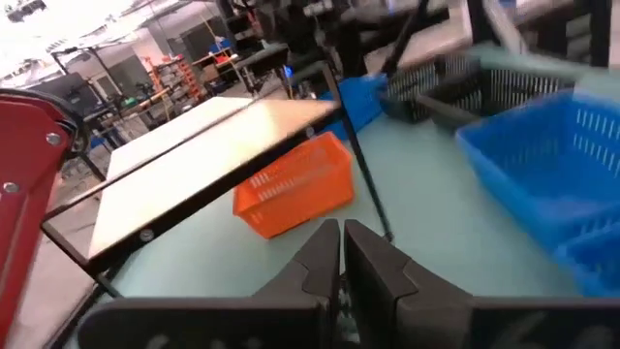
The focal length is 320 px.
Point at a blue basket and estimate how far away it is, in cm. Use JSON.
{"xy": [543, 148], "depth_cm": 31.7}
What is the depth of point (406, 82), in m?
0.527
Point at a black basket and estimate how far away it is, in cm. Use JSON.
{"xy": [418, 78], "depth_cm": 52.7}
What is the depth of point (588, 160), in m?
0.290
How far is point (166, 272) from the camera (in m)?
0.391
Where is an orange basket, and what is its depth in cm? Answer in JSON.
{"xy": [302, 185], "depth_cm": 36.3}
